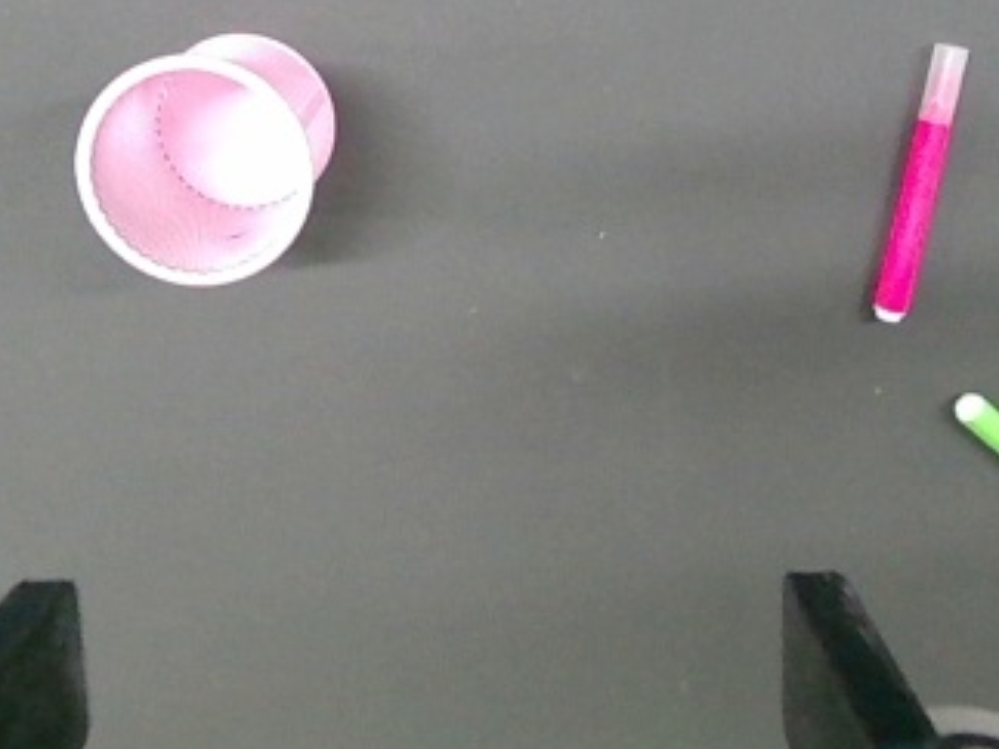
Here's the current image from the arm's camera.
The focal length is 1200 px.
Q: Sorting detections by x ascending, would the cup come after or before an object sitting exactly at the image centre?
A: before
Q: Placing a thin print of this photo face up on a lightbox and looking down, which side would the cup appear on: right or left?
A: left
